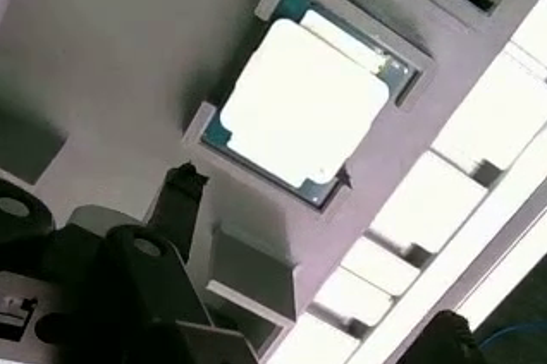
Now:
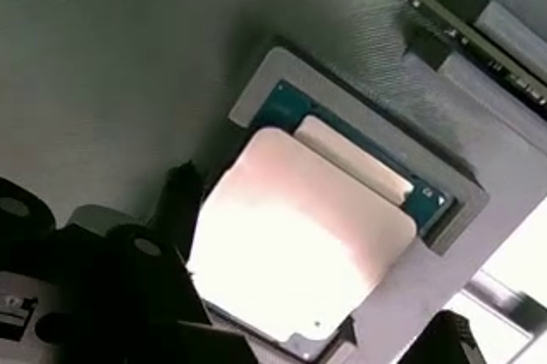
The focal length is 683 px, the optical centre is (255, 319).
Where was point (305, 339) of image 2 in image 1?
[313, 183]
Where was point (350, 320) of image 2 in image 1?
[345, 167]
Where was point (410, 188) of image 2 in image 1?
[383, 61]
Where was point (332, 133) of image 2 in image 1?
[326, 22]
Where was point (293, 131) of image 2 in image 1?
[299, 21]
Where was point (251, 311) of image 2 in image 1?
[273, 162]
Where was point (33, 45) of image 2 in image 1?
out of view
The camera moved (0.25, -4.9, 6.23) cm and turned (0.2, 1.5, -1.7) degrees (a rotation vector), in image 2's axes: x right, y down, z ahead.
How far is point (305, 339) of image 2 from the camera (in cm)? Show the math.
Match in image 1: (313, 183)
Lens distortion: small
Without the rotation = (313, 183) rotated by (-0.2, -1.5, 1.7) degrees = (299, 187)
Shift in y = 187 - 339 = -152 px
Pixels from centre = 187 - 319 = -132 px
Depth = (focal length * move down - pixels from centre * move ahead) / shift = (683 * (-4.9) - (-132) * 6.23) / (-152) = (-3346.7 - (-822.36)) / (-152) = -2524.34 / (-152) = 16.6 cm
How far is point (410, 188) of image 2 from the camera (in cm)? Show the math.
Match in image 1: (383, 61)
Lens distortion: small
Without the rotation = (383, 61) rotated by (-0.2, -1.5, 1.7) degrees = (372, 69)
Shift in y = 69 - 188 = -119 px
Pixels from centre = 69 - 319 = -250 px
Depth = (focal length * move down - pixels from centre * move ahead) / shift = (683 * (-4.9) - (-250) * 6.23) / (-119) = (-3346.7 - (-1557.5)) / (-119) = -1789.2 / (-119) = 15.0 cm
